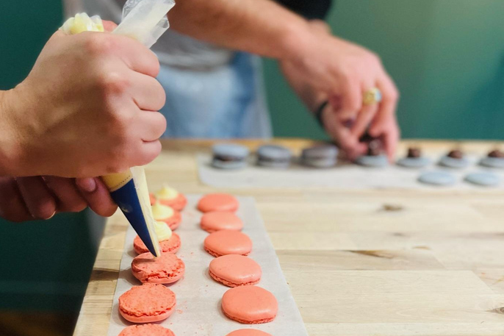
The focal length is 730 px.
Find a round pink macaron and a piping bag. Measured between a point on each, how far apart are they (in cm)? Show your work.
Round pink macaron: pixel (250, 305), depth: about 56.4 cm
Piping bag: pixel (146, 33), depth: about 55.5 cm
Difference across the image: about 22.3 cm
Depth difference = 56.4 - 55.5 = 0.9 cm
Distance = sqrt(difference across the image^2 + depth difference^2) = sqrt(22.3^2 + 0.9^2) = 22.3 cm
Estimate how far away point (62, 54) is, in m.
0.529
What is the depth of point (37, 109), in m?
0.531
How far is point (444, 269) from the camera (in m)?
0.640
